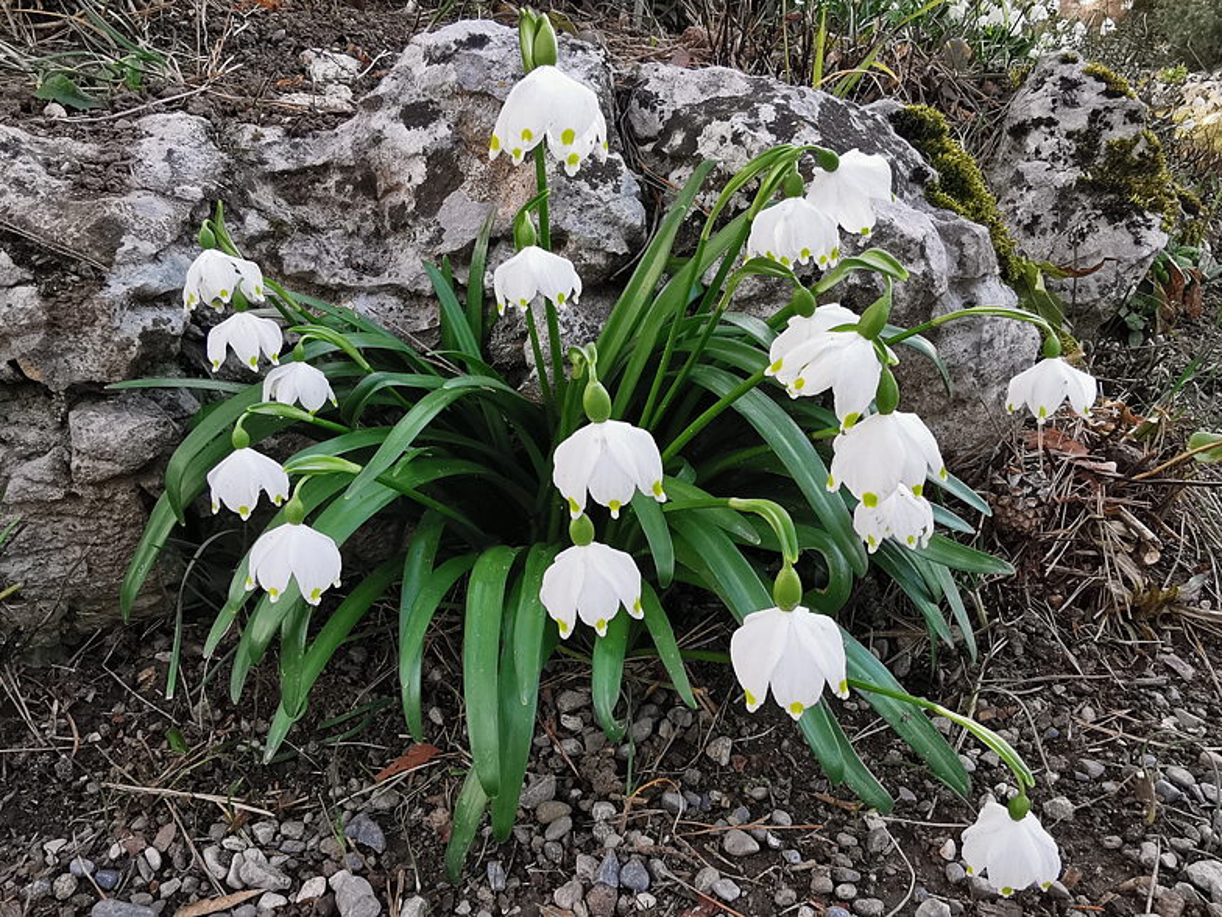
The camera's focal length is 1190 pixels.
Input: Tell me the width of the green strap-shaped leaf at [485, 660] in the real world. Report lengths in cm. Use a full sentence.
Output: To fit around the green strap-shaped leaf at [485, 660], the fingers should spread 1.4 cm.
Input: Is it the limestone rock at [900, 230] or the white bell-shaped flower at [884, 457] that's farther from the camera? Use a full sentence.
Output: Checking the limestone rock at [900, 230] against the white bell-shaped flower at [884, 457], the farther from the camera turns out to be the limestone rock.
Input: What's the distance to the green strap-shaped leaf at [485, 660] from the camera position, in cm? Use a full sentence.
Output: The green strap-shaped leaf at [485, 660] is at a depth of 52.1 cm.
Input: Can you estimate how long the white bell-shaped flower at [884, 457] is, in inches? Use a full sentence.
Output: At full length, the white bell-shaped flower at [884, 457] measures close to 1.7 in.
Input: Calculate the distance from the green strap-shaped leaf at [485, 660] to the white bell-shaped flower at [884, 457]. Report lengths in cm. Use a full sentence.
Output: The distance of the green strap-shaped leaf at [485, 660] from the white bell-shaped flower at [884, 457] is about 19.8 cm.
